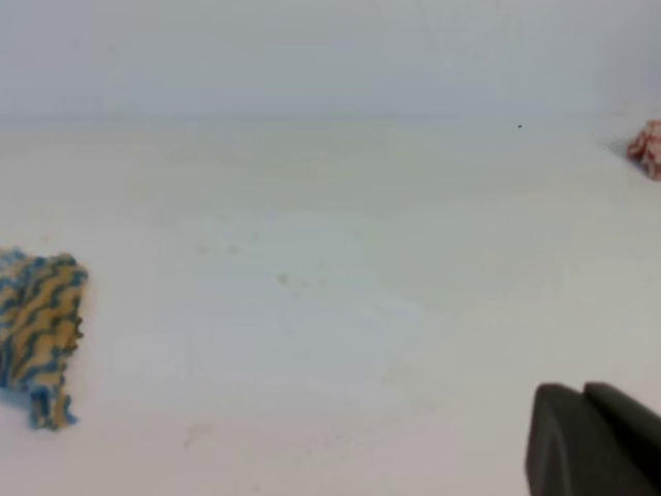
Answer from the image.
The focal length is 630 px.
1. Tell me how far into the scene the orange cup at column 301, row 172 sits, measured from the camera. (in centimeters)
orange cup not visible
2. Locate a rag with one point.
column 36, row 331
3. Tell me the distance from the camera to point column 159, row 156. (in centimeters)
51.2
4. what depth is point column 223, row 130 at
(in centimeters)
55.8
